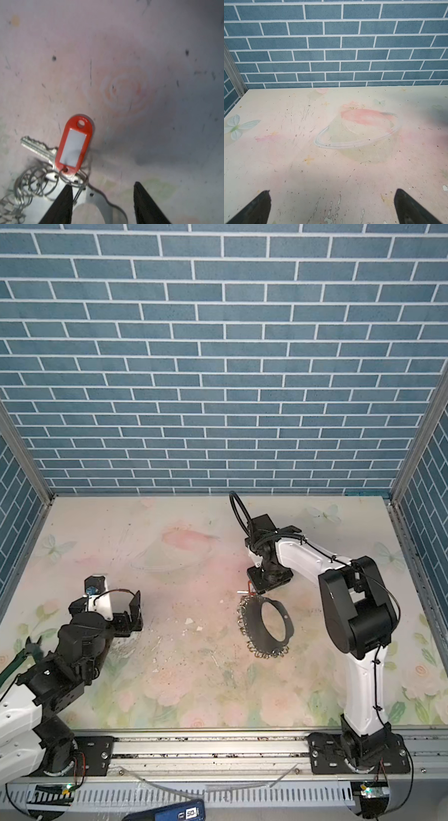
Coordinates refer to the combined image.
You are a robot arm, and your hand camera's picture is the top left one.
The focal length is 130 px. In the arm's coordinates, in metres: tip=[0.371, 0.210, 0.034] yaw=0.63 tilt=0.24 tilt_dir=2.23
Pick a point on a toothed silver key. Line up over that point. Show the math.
Toothed silver key: pixel (37, 147)
Going straight down, the gripper lands at: (101, 171)
Error right in the picture ≈ -0.054 m
Error up in the picture ≈ 0.021 m
Picture right, in the arm's axes = (cos(yaw), sin(yaw)) = (cos(0.63), sin(0.63)) = (0.808, 0.589)
Picture up, in the arm's axes = (-sin(yaw), cos(yaw)) = (-0.589, 0.808)
Move = error right × picture right + error up × picture up = -0.054 × (0.808, 0.589) + 0.021 × (-0.589, 0.808) = (-0.056, -0.015) m
Goal = tip + move = (0.371, 0.210) + (-0.056, -0.015) = (0.315, 0.195) m
Distance to move = √((-0.056)² + (-0.015)²) = 0.058 m
Lined up before moving (within 0.02 m)? 0.058 ≥ 0.02, so no
